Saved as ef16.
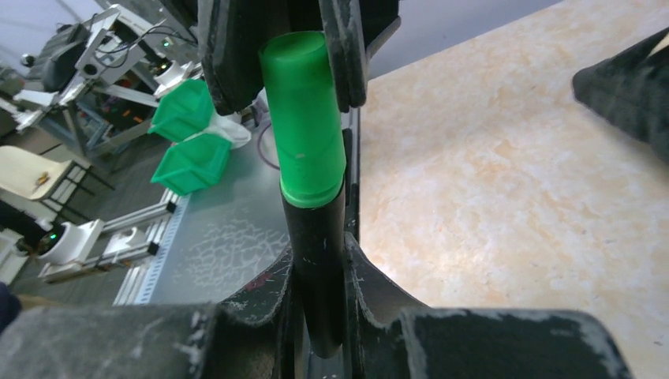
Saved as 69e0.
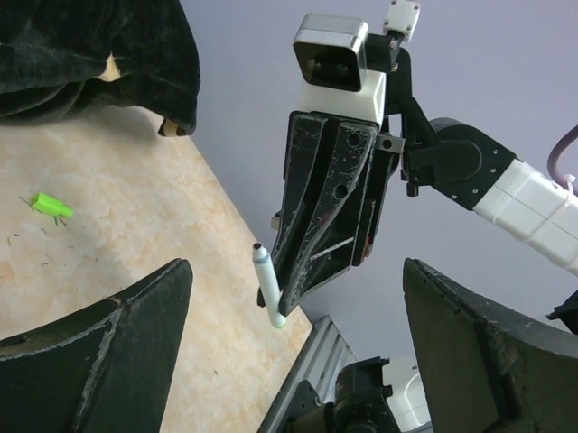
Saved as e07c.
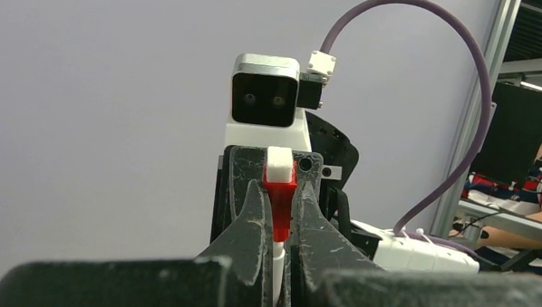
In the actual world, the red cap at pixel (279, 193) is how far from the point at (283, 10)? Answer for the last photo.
Approximately 572 millimetres.
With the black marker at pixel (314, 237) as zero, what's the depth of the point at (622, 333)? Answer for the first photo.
Approximately 238 millimetres.
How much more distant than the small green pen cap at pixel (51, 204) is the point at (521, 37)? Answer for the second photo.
Approximately 223 millimetres.
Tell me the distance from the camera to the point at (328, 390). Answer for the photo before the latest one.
Approximately 631 millimetres.
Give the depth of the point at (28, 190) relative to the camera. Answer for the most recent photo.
Approximately 674 millimetres.
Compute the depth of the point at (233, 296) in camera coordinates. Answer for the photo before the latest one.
Approximately 562 millimetres.
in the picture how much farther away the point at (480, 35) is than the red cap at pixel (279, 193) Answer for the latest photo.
Approximately 546 millimetres.
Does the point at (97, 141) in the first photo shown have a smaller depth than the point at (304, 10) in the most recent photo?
No.
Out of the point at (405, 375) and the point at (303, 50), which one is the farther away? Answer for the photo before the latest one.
The point at (405, 375).
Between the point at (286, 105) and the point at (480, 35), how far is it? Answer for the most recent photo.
Approximately 598 millimetres.
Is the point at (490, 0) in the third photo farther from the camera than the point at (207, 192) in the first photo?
No.
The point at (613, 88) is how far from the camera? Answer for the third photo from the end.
Approximately 391 millimetres.
